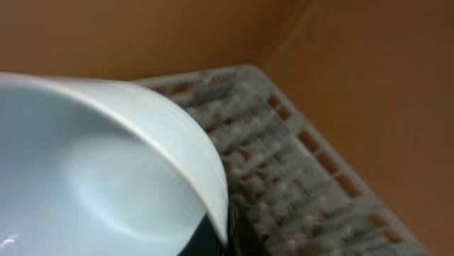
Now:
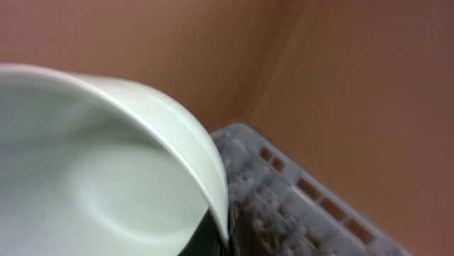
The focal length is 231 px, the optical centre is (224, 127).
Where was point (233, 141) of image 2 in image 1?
[242, 83]
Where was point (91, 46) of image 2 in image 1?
out of view
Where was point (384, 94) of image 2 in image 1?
[409, 55]
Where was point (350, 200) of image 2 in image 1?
[345, 158]
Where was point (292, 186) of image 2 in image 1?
[293, 136]
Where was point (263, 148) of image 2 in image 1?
[272, 96]
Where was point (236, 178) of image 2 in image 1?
[240, 120]
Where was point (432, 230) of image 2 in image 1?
[415, 193]
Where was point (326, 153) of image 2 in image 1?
[333, 111]
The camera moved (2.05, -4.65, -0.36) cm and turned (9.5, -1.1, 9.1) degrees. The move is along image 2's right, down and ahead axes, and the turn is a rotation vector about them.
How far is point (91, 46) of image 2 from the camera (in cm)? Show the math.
Match in image 1: out of view, so can't triangulate
Depth by eye ≈ 25.6 cm
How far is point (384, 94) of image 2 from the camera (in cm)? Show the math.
Match in image 1: (409, 55)
Lens distortion: small
With the camera's turn undone = (409, 55) rotated by (-9.5, 1.1, -9.1) degrees = (397, 67)
Disparity in y = 67 − 94 = -27 px
Pixels from centre = 67 − 127 = -60 px
Depth = (focal length × move down − pixels from centre × move ahead) / disparity = (231 × (-4.65) − (-60) × (-0.36)) / (-27) = (-1074.15 − 21.6) / (-27) = -1095.75 / (-27) = 40.6 cm
